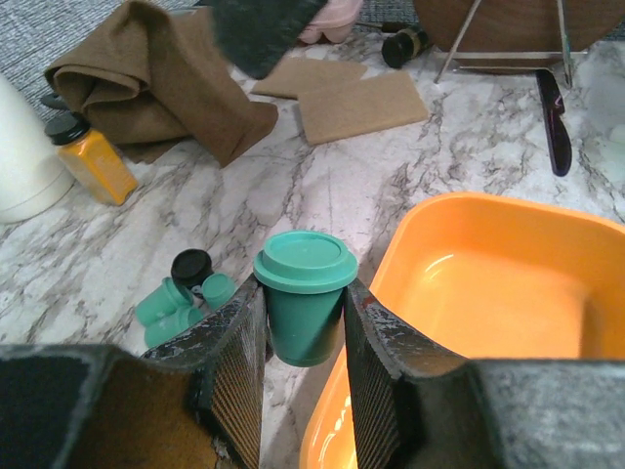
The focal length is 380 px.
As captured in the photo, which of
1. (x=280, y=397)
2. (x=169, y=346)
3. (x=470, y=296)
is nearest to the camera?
(x=169, y=346)

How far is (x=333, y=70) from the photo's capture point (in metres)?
0.56

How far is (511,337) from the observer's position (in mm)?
277

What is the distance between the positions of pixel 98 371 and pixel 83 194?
53.6cm

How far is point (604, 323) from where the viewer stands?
0.27 m

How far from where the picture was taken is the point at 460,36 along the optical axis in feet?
1.48

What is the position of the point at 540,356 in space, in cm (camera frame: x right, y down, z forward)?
(16.0, 8.4, 26.5)

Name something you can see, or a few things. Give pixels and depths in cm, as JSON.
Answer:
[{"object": "teal coffee capsule", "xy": [304, 272], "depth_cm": 12.2}, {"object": "folded brown cloth", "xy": [146, 78], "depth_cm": 40.3}, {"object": "small orange-yellow bottle", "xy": [93, 156], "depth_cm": 41.5}]

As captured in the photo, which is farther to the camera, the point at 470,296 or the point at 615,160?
the point at 615,160

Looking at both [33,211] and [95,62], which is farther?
[33,211]

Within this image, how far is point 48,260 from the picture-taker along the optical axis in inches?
16.80

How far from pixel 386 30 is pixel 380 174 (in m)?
0.35

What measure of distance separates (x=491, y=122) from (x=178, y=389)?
0.47 metres

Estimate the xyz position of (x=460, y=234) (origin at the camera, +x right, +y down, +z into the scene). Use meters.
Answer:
(0.121, -0.002, 0.312)

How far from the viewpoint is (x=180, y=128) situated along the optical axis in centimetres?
47.9

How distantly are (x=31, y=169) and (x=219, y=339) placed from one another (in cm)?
49.9

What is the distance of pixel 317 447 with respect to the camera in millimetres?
204

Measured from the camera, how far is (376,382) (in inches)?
3.06
